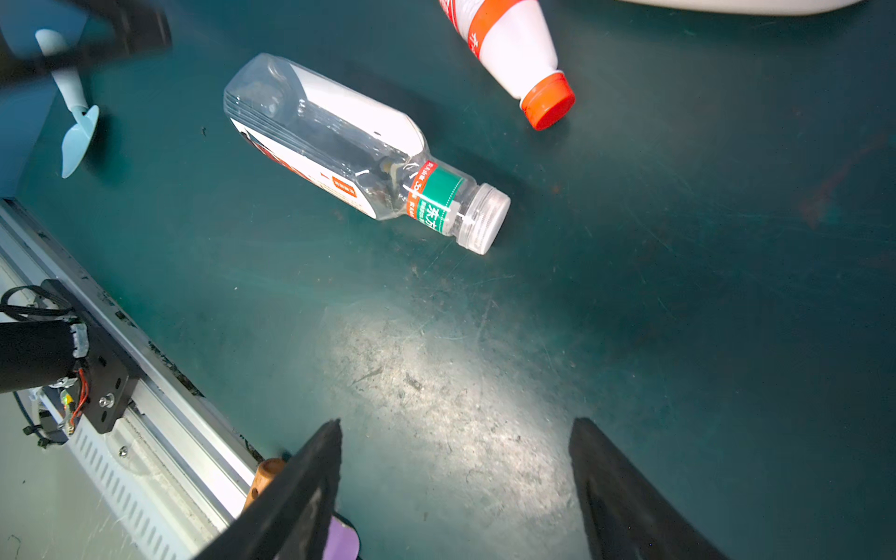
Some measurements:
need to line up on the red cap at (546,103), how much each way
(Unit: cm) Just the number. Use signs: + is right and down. 6.2, -8.1
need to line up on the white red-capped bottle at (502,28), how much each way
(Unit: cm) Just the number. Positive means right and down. 3.5, -12.0
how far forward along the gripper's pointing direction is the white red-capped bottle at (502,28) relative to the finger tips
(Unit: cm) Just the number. 17.1
